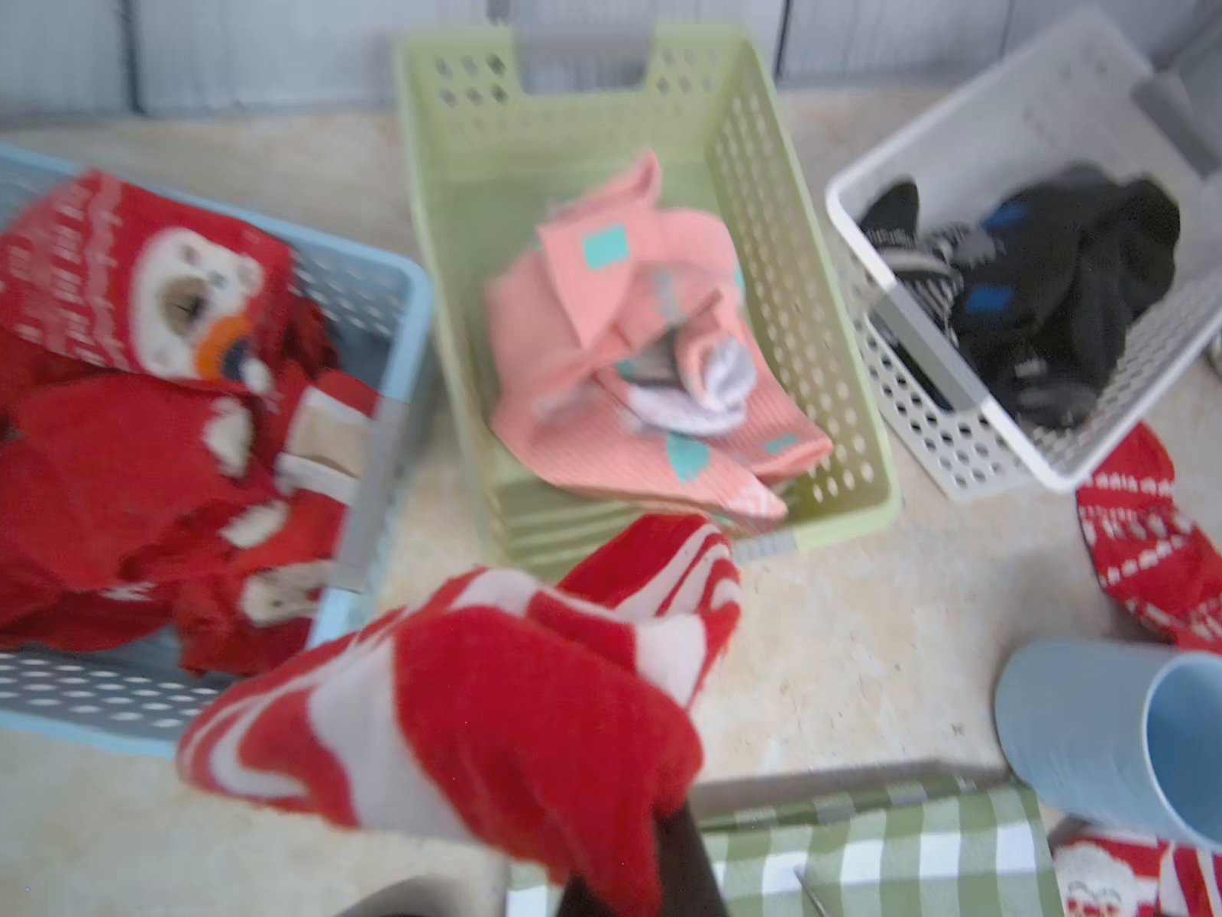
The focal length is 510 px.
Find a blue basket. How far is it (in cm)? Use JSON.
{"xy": [22, 692], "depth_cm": 20.1}
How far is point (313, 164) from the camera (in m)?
0.333
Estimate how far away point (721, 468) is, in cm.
26.1
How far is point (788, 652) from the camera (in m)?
0.316
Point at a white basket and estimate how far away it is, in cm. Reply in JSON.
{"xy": [1071, 103], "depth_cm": 39.2}
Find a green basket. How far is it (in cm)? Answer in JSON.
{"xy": [506, 150], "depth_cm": 33.4}
